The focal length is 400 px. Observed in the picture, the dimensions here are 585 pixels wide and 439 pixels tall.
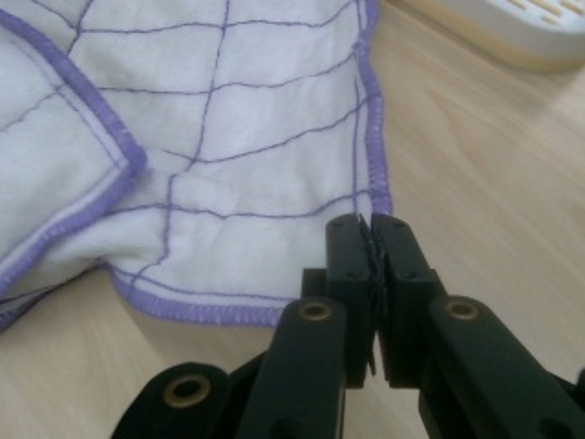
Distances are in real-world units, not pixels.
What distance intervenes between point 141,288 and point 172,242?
0.067ft

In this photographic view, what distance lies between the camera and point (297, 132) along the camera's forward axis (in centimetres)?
17.9

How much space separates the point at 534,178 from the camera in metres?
0.17

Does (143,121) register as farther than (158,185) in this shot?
Yes

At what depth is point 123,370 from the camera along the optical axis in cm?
14.9

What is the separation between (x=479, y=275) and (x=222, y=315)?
3.90 inches

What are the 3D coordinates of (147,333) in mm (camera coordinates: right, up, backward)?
(-54, -43, -154)

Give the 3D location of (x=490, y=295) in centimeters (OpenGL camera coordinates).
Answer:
(7.7, -2.9, -14.7)

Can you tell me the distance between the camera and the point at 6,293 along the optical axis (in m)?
0.13

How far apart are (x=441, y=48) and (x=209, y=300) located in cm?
17.7

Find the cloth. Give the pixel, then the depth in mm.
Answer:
[214, 138], 183 mm

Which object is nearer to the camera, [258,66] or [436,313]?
[436,313]

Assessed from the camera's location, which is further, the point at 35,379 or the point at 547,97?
the point at 547,97

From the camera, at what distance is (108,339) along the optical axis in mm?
155

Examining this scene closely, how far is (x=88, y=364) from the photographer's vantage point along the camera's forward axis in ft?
0.50

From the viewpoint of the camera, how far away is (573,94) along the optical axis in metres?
0.18

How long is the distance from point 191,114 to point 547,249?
16.7 cm

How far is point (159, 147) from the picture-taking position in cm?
18.3
